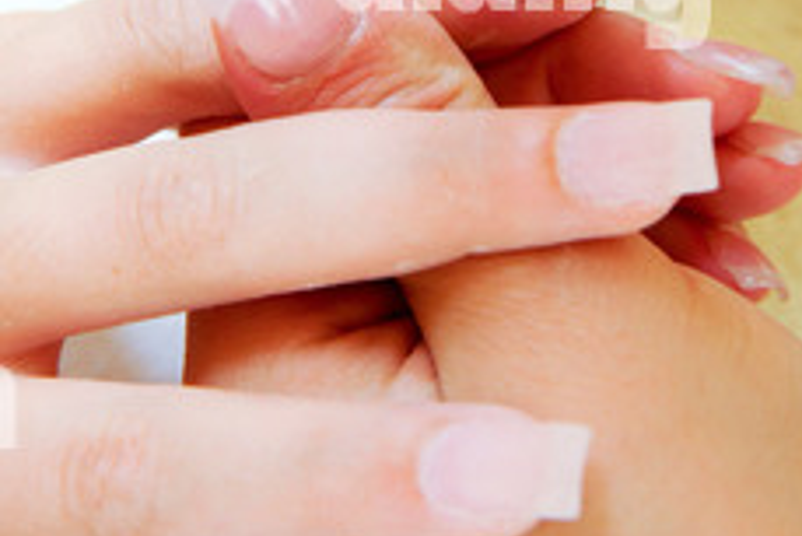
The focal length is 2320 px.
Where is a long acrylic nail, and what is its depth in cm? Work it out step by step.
Position in the image: (506, 471)
Edges: (418, 471), (583, 467)
Span in the image = √((583 − 418)² + (471 − 467)²) = 165 px
Physical span ≈ 1.8 cm
Distance = focal length × physical span / span in the image = 2320 × 1.8 / 165 = 25.3 cm
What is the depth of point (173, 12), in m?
0.29
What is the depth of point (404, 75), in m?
0.28
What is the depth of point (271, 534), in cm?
25.5
